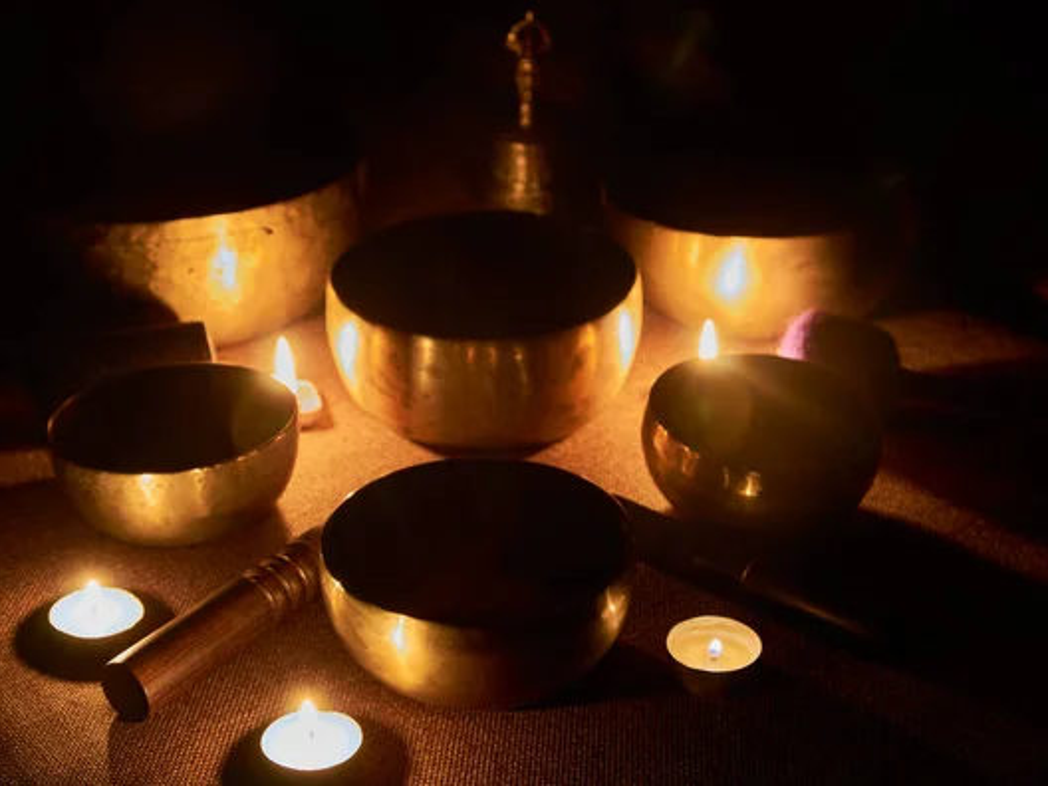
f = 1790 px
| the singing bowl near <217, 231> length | 0.16 m |
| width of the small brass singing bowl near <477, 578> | 0.12 m |
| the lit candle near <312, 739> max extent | 0.04 m |
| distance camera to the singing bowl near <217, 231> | 0.89 m |
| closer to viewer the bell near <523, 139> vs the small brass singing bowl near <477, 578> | the small brass singing bowl |
